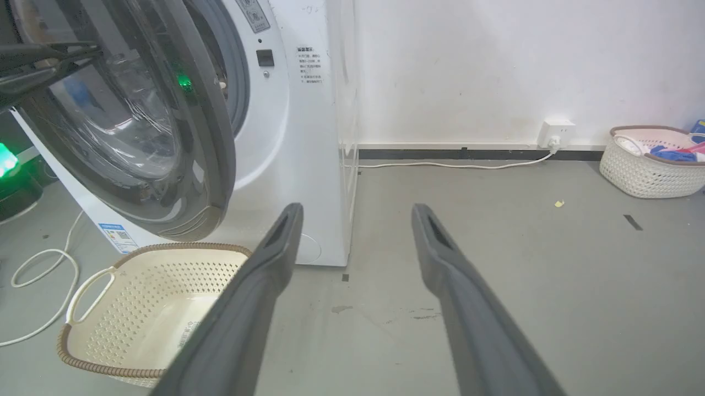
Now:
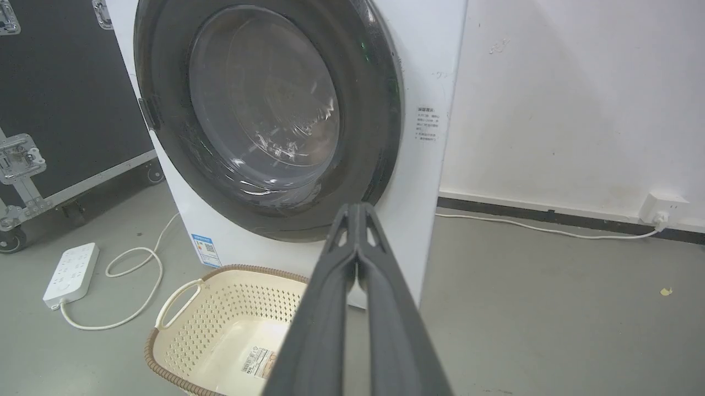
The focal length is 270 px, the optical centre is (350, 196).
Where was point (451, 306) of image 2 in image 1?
[379, 247]
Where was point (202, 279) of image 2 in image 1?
[115, 266]
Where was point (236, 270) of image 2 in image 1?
[152, 251]
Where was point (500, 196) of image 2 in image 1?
[420, 141]
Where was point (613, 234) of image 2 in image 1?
[518, 162]
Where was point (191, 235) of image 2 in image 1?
[99, 225]
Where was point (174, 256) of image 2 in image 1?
[88, 252]
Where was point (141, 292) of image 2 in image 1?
[56, 296]
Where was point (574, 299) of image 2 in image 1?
[484, 222]
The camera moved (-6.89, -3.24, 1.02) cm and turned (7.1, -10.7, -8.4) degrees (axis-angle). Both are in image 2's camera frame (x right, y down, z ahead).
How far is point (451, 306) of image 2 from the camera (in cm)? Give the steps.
Match in image 1: (379, 247)
Lens distortion: small
Without the rotation = (379, 247) rotated by (-7.1, 10.7, 8.4) degrees = (422, 293)
Parallax in x = 422 - 451 = -29 px
Pixels from centre = 422 - 350 = 72 px
Depth = (focal length × move right - pixels from centre × move ahead) / parallax = (270 × (-6.89) - 72 × 1.02) / (-29) = (-1860.3 - 73.44) / (-29) = -1933.74 / (-29) = 66.7 cm
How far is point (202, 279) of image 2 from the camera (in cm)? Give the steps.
Match in image 1: (115, 266)
Lens distortion: too large to triangulate
Depth by eye ≈ 55.8 cm
